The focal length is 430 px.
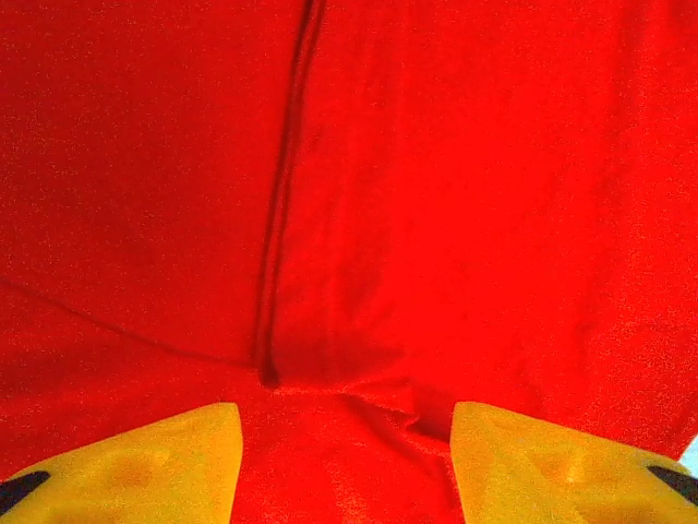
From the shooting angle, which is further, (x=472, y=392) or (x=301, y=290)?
(x=472, y=392)

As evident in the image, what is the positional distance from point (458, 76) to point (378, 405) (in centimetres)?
13.7

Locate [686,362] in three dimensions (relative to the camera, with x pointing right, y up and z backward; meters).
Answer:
(0.266, -0.077, -0.328)

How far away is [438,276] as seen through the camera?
18.1cm

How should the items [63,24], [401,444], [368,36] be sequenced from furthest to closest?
[401,444]
[368,36]
[63,24]

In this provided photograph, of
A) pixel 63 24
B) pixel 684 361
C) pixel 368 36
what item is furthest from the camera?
pixel 684 361

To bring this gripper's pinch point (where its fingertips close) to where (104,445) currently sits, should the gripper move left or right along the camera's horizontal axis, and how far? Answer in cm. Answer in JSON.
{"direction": "left", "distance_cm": 4.1}

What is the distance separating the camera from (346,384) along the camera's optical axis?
0.18 meters

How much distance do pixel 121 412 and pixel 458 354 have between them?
0.466 ft

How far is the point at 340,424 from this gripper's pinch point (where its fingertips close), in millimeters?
95

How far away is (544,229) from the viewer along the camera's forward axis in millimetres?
201

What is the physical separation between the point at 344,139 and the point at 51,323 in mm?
103

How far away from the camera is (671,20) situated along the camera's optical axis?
188mm

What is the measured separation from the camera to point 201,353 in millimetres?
143

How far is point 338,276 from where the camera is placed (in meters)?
0.16

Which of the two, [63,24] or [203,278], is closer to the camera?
[63,24]

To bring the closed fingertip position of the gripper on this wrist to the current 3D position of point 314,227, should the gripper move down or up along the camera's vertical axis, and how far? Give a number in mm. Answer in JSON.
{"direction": "up", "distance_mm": 47}

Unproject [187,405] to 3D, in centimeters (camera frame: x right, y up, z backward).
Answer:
(-5.4, -4.9, -14.7)

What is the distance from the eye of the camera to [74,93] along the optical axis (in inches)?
4.06

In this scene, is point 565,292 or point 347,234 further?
point 565,292

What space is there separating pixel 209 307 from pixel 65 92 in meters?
0.07

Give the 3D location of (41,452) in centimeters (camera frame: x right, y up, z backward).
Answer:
(-9.2, -5.8, -13.0)

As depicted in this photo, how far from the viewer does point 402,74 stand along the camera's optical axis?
0.465 feet

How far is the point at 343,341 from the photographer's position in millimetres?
169

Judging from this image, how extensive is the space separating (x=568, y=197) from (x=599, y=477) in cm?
16.5

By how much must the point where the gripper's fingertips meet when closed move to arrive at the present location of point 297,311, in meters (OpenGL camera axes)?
(-0.017, 0.018, -0.062)

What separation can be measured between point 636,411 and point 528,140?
257mm
